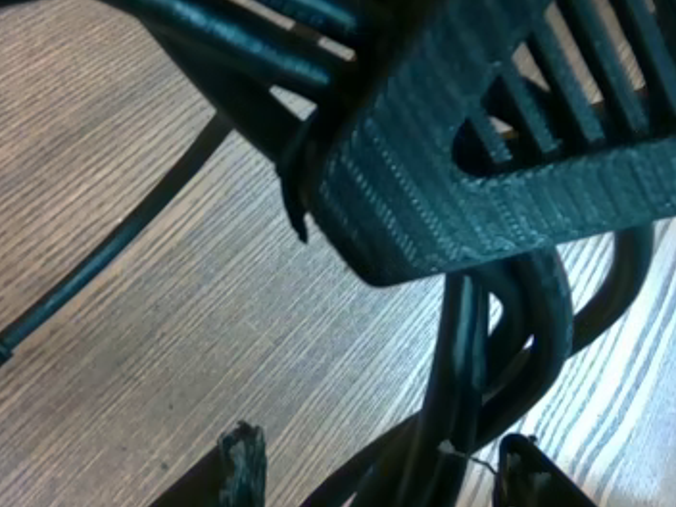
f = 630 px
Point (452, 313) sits 3.3 inches from the camera.
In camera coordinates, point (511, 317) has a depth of 3.2 inches.
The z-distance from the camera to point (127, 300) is 9.3 inches.
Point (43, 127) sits 9.1 inches from the camera.
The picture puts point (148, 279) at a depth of 9.5 inches.
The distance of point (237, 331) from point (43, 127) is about 4.1 inches.
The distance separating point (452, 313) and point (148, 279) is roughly 7.0 inches.
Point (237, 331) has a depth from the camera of 10.0 inches.
